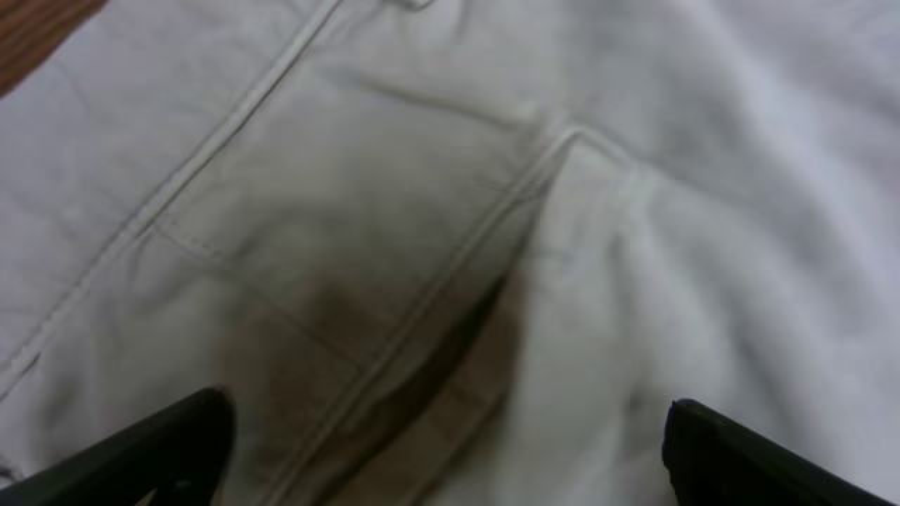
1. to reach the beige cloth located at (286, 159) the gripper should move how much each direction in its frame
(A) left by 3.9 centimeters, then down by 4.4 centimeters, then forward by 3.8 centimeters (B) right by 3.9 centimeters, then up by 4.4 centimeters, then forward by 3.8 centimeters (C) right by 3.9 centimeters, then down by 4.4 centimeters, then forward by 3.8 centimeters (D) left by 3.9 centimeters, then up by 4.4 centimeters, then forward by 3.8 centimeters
D
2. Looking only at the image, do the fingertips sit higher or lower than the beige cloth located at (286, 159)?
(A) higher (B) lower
B
